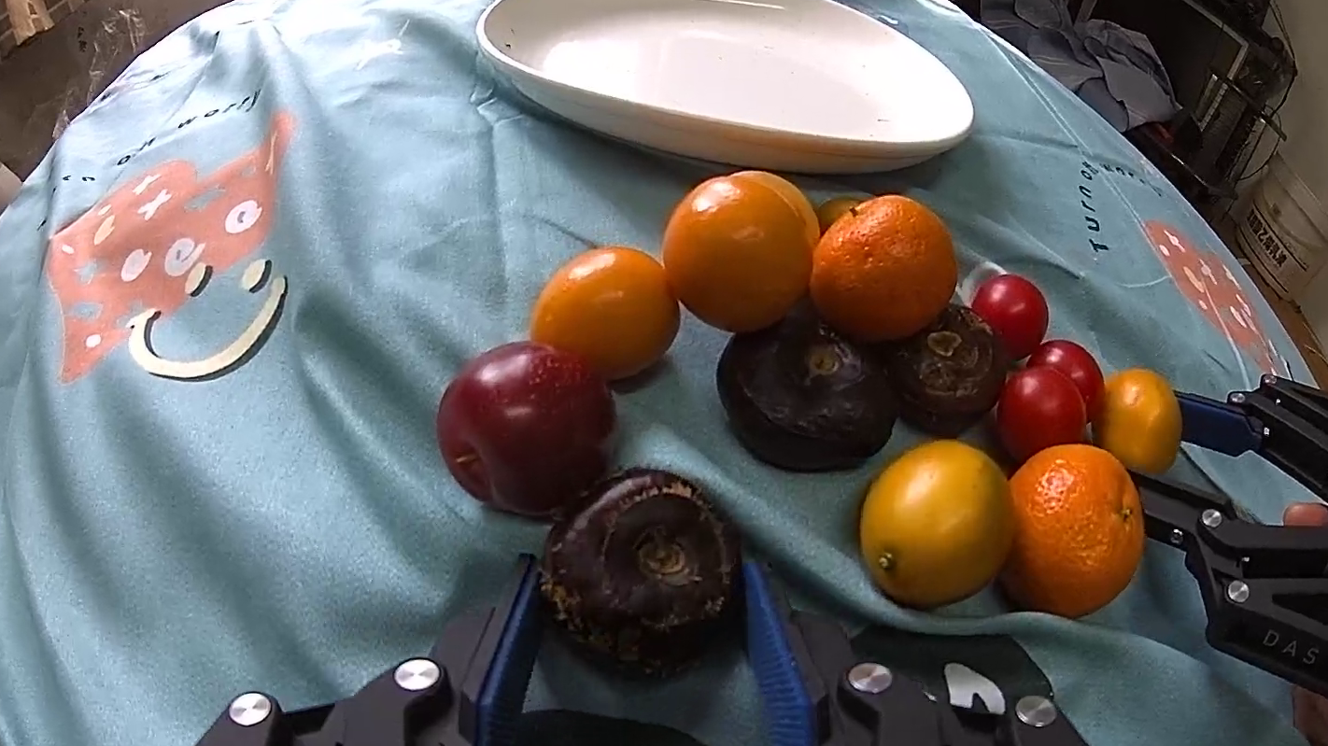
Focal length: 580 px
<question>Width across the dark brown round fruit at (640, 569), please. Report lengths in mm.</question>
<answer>About 40mm.</answer>
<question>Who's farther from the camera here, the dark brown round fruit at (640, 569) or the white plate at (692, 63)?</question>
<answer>The white plate is further.</answer>
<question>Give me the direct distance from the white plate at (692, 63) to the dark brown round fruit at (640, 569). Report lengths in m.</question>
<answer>Close to 0.268m.</answer>
